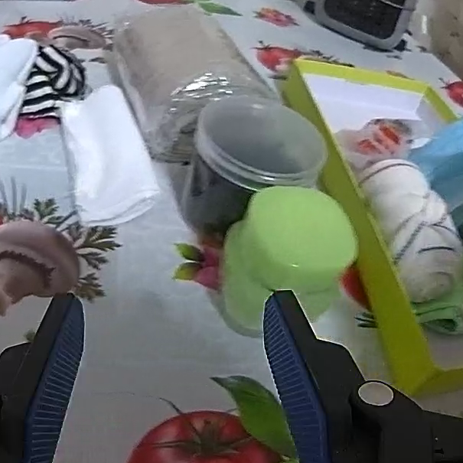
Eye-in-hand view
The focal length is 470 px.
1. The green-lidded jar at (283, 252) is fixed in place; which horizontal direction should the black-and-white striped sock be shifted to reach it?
right
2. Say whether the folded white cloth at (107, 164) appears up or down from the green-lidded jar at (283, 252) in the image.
up
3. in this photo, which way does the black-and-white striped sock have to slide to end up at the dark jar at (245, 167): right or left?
right
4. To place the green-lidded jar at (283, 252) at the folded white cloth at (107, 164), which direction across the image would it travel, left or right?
left
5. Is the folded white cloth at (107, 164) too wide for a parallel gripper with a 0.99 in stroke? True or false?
true
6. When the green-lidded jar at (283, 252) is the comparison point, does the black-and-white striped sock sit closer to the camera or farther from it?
farther
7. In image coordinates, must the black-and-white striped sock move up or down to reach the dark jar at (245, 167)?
down
